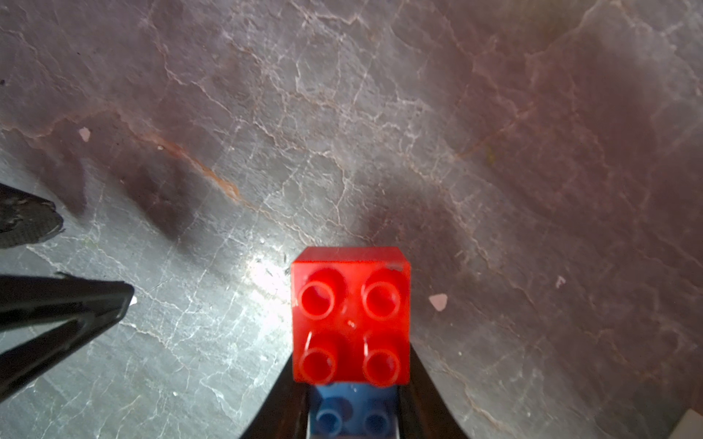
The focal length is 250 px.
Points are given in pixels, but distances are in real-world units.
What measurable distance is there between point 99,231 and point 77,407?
3.57 inches

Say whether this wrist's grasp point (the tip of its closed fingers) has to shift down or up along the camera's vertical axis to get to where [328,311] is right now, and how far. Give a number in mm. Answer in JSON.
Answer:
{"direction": "up", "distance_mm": 28}

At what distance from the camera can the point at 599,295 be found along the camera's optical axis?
0.122 metres

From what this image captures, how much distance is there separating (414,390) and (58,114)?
192 millimetres

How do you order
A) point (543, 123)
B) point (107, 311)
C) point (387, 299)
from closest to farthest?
point (387, 299), point (107, 311), point (543, 123)

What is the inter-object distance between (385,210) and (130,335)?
5.72 inches

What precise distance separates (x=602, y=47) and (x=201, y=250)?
0.211m

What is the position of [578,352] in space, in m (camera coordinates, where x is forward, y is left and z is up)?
(0.124, -0.116, -0.064)

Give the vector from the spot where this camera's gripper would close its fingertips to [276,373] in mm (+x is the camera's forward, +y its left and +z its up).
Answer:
(33, 38, -26)

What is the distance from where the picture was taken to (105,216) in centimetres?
12.4

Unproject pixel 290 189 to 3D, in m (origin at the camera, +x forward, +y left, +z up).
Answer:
(0.121, 0.028, 0.012)

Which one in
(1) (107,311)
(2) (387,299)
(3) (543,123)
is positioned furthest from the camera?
(3) (543,123)

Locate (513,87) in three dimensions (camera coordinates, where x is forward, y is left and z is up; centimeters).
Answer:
(11.5, -7.8, 5.6)

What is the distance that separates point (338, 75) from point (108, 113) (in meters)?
0.114

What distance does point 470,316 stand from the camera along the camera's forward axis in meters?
0.124

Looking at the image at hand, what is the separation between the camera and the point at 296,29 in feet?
0.378

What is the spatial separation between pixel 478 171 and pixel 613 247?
0.246 ft

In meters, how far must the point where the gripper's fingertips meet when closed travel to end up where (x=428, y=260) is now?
0.057

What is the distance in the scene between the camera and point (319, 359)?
0.212 ft

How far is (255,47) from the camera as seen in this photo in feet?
0.382

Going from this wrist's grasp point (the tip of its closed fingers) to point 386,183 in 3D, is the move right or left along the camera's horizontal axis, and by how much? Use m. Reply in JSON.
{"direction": "right", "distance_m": 0.018}

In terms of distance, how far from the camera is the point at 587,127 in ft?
0.379

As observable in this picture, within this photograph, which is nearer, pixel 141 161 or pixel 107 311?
pixel 107 311

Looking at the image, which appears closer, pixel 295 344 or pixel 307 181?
pixel 295 344

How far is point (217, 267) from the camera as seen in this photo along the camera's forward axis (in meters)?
0.125

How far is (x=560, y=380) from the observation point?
0.125 metres

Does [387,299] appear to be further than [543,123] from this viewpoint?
No
